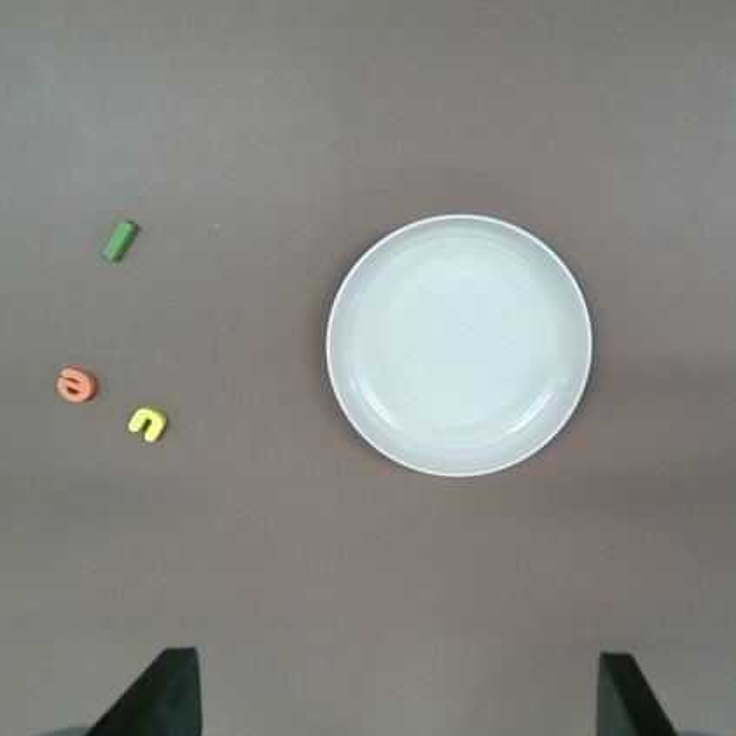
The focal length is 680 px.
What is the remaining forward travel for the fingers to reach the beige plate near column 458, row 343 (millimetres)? 369
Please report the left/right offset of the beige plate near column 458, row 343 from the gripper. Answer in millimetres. right by 21
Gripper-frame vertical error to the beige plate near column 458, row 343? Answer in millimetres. up by 78
